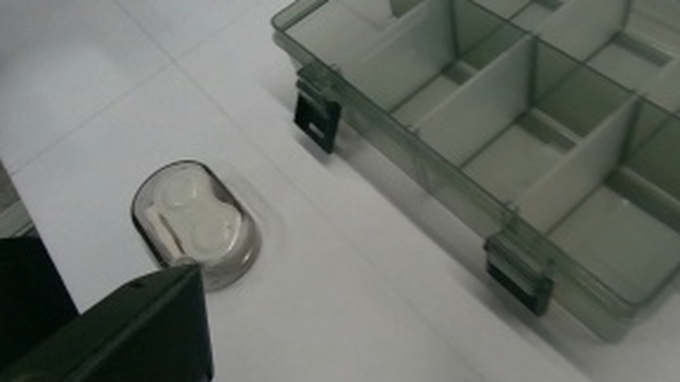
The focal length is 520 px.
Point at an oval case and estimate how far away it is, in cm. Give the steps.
Pixel: (197, 225)
Edge pixels: (158, 260), (232, 194)
Span in pixels = √((232 - 158)² + (260 - 194)²) = 99 px
True span ≈ 4.0 cm
Depth = focal length × true span / span in pixels = 520 × 4.0 / 99 = 21.0 cm
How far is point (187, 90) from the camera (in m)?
0.28
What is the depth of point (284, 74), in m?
0.27
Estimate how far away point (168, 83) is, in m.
0.28
